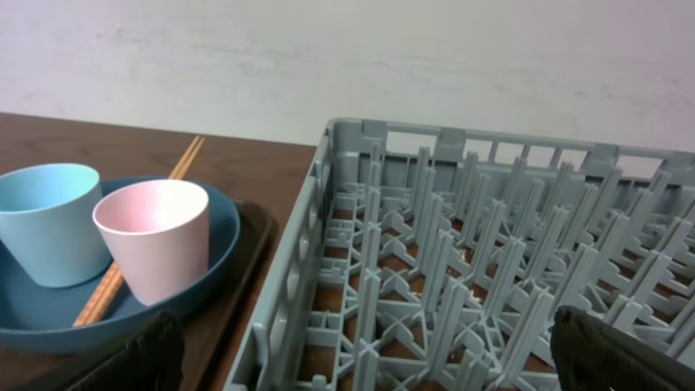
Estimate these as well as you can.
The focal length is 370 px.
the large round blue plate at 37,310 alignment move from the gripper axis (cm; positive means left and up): (+25.1, -12.2)
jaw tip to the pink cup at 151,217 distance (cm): 27.0
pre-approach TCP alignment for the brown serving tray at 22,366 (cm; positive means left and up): (+22.9, -13.3)
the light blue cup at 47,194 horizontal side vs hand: left
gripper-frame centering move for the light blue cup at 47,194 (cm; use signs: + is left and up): (+25.8, -4.7)
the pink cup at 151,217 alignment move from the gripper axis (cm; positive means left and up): (+17.1, -6.4)
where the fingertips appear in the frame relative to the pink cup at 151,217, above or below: below
